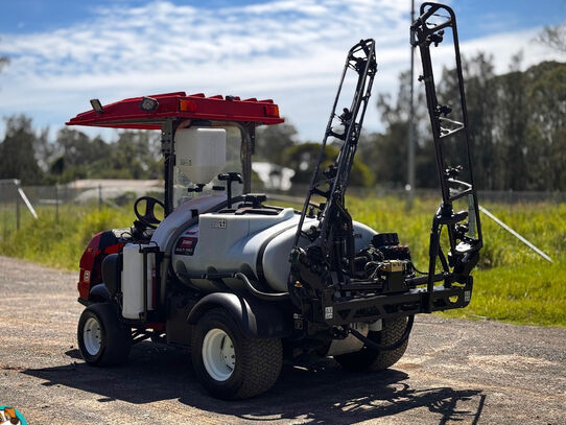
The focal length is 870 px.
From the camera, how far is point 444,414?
7196 millimetres

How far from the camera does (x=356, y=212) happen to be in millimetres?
27139

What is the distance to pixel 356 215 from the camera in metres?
24.9

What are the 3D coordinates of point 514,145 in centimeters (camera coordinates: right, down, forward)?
(1478, -427, 5593)

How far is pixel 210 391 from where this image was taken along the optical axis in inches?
303

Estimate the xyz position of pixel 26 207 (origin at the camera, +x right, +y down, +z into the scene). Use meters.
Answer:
(-7.65, -0.16, 25.85)

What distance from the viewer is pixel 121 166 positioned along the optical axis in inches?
2213

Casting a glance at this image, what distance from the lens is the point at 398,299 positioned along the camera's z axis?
7.70 metres

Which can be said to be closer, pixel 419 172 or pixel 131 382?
pixel 131 382

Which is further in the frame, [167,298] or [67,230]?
[67,230]

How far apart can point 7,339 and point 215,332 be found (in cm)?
397

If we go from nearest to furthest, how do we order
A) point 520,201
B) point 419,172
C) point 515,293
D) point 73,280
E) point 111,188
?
point 515,293 < point 73,280 < point 520,201 < point 111,188 < point 419,172

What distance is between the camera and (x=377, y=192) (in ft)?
134

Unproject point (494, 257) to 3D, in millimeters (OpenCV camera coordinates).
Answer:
(4003, 850, 16559)

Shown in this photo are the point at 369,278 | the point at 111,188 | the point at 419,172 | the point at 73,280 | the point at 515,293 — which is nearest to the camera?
the point at 369,278

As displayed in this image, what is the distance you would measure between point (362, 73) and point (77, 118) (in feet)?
11.3

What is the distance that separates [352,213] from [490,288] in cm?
1222

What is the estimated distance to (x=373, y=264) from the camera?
25.7ft

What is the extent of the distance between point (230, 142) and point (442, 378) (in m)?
3.28

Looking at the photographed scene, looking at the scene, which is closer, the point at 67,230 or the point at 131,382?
the point at 131,382

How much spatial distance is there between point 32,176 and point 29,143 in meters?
5.12

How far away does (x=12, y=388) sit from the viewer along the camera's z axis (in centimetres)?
792

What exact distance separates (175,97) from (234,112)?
76cm
